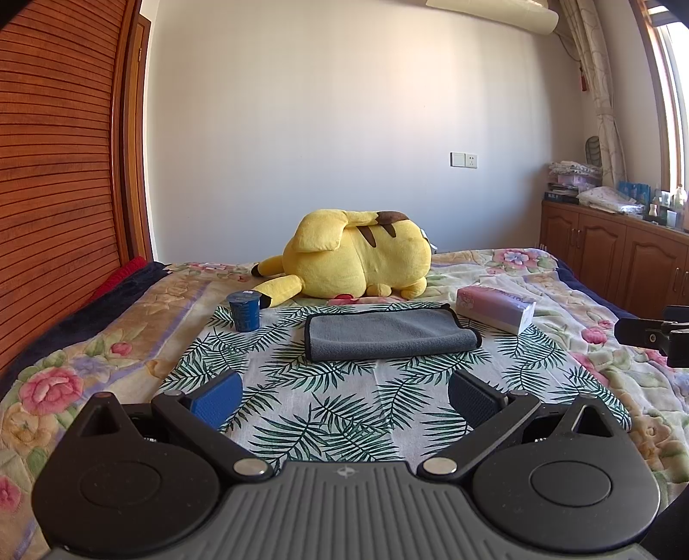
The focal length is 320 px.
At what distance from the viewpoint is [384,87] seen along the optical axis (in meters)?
1.48

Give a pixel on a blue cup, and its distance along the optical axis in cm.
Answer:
(244, 310), 56.2 cm

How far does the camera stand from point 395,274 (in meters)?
0.79

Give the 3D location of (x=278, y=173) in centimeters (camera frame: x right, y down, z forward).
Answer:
(-37.5, -68.3, 162.8)

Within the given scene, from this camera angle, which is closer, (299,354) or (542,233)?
(299,354)

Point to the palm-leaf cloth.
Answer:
(336, 414)

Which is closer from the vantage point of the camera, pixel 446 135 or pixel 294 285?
pixel 294 285

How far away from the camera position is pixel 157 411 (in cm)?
7.7

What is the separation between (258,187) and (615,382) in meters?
1.75

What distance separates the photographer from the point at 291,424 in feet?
1.15

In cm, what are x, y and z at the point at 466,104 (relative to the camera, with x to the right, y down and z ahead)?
(68.6, -112.2, 150.8)

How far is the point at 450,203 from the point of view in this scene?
171.6 cm

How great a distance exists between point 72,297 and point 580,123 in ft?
8.87

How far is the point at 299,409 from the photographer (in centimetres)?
37.6

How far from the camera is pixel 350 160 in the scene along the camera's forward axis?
1.62m

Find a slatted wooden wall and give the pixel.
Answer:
[56, 172]

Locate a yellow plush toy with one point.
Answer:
[358, 259]

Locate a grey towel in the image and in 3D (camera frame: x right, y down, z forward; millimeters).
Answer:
[388, 332], at (71, 59, 556)

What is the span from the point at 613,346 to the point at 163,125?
2222mm

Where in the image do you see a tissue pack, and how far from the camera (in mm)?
[495,308], 568 mm

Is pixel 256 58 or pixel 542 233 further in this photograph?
pixel 542 233

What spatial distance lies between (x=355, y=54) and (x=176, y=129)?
1106mm

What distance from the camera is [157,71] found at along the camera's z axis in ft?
4.35
